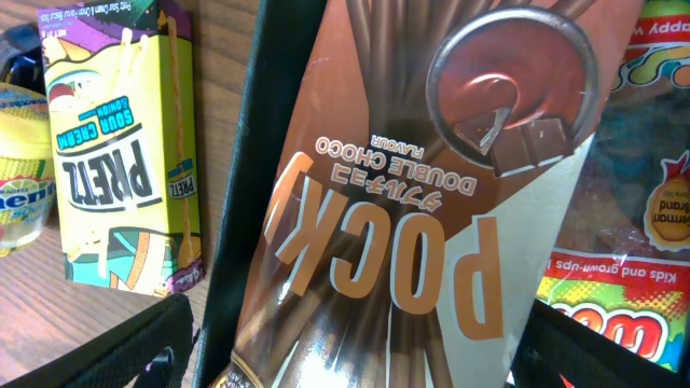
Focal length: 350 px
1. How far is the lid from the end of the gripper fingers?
0.200 meters
